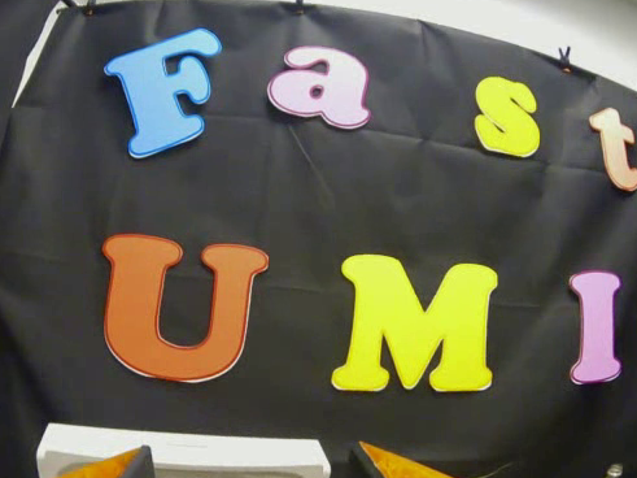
**Length of the straight line joining the spot at 318,409 and the spot at 568,35 (millimetres)? Number only.**
1529

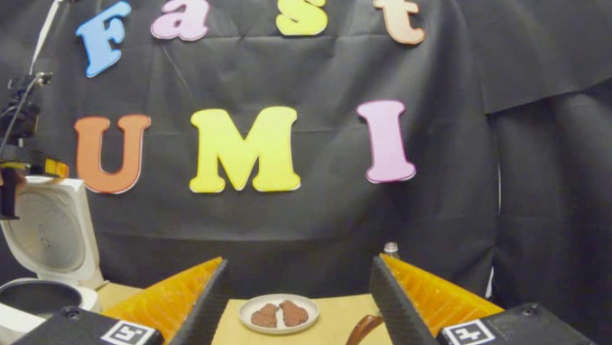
**Length of the straight line joining the spot at 528,61 and the spot at 451,128 (millimetres)? Number only.**
403

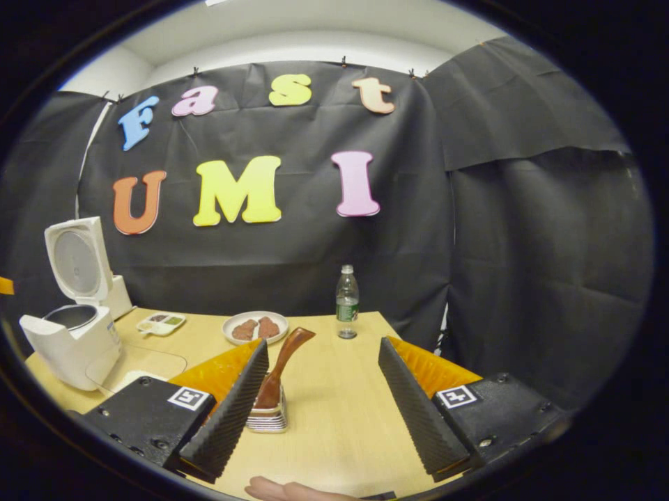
**Length of the straight line joining the wooden spoon at 295,342 and the chopstick holder at 268,418 (millimetres)? Number only.**
152

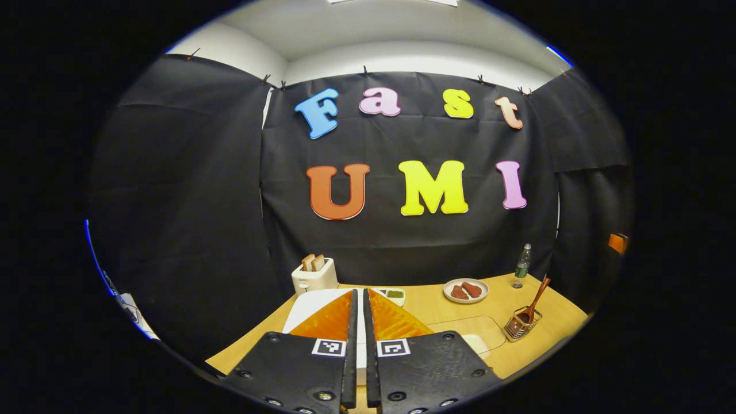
**Length of the straight line joining the white rice cooker at 310,306 and the small green-filled dish at 394,294 (millimetres)? Number only.**
439

